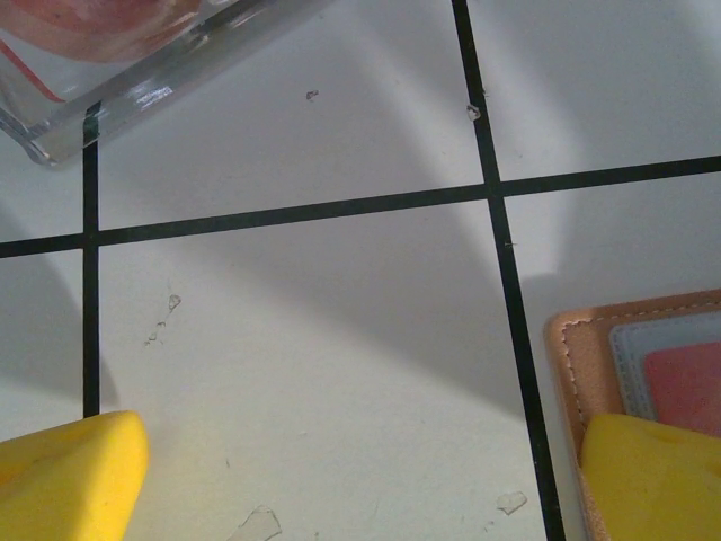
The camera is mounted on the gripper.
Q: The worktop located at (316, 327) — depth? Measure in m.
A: Approx. 0.103 meters.
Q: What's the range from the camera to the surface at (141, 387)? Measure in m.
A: Approx. 0.102 meters.
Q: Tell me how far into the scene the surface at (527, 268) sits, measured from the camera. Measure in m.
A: Approx. 0.104 meters.
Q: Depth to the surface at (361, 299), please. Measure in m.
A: Approx. 0.104 meters.
